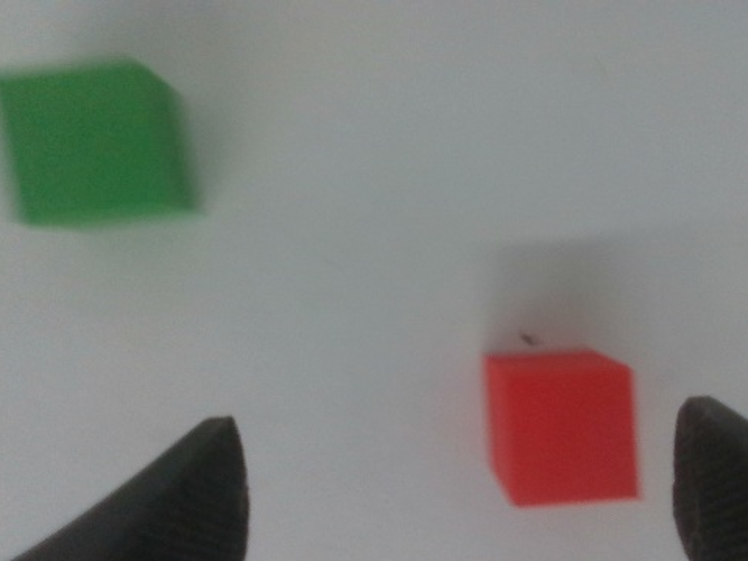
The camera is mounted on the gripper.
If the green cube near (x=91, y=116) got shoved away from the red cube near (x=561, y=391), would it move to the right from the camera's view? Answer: No.
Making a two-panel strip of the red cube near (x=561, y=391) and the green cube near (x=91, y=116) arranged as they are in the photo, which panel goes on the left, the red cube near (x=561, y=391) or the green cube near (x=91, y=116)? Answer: The green cube.
